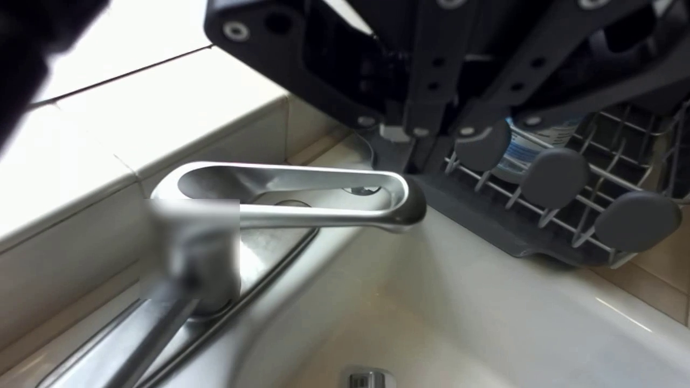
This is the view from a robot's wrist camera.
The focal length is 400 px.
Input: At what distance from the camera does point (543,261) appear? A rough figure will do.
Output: Roughly 37 centimeters.
